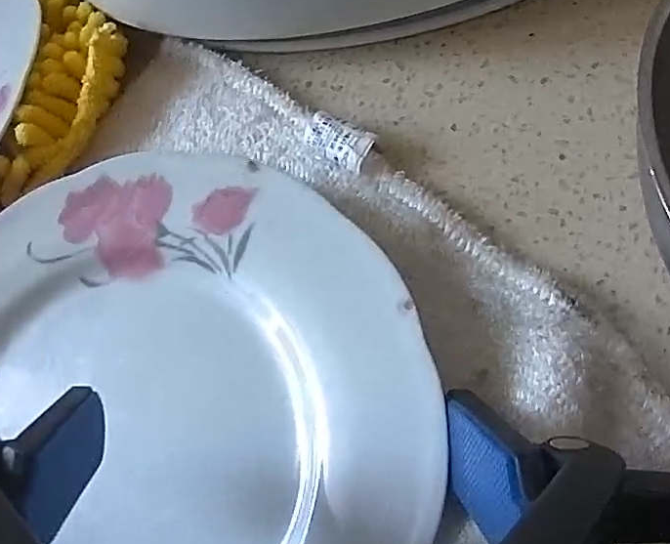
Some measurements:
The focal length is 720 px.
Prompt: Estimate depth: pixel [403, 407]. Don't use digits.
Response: Sixteen centimetres

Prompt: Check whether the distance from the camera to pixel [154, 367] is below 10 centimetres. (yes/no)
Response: No

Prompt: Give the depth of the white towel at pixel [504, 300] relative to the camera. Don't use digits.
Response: Seventeen centimetres

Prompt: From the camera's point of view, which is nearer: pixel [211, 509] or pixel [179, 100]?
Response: Pixel [211, 509]

